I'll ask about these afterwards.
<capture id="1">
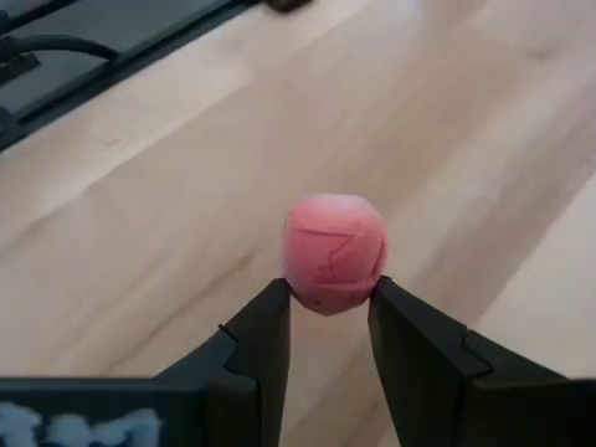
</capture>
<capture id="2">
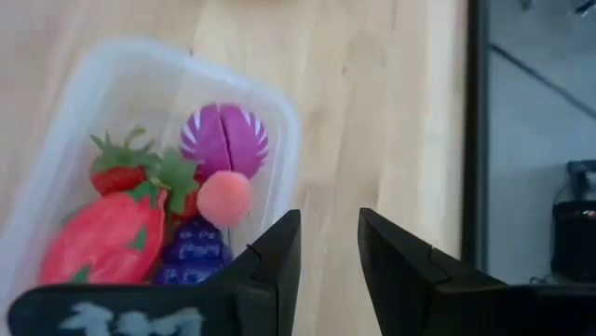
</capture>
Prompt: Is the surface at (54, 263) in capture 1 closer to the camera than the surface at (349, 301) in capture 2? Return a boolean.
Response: True

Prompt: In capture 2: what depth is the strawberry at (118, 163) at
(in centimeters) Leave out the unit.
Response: 15.9

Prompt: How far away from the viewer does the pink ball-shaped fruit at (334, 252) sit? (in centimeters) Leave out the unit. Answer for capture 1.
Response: 9.3

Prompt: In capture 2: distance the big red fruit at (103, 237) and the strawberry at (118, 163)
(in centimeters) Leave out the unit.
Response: 4.1

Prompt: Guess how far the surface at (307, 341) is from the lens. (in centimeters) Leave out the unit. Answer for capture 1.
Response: 12.7

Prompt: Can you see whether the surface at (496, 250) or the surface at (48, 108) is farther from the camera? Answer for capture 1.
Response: surface at (48, 108)

